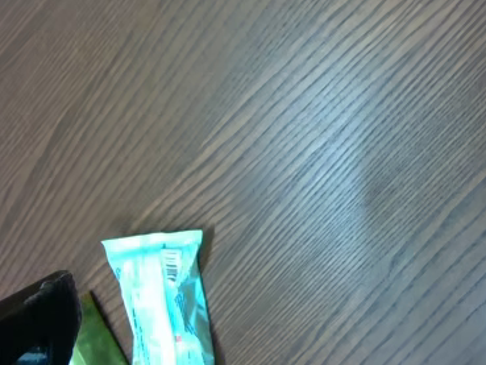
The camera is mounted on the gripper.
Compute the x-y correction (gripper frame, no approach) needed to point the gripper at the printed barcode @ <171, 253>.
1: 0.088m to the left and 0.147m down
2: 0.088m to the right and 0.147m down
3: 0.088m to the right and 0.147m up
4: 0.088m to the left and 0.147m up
1

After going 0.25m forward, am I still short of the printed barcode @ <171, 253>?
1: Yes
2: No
2

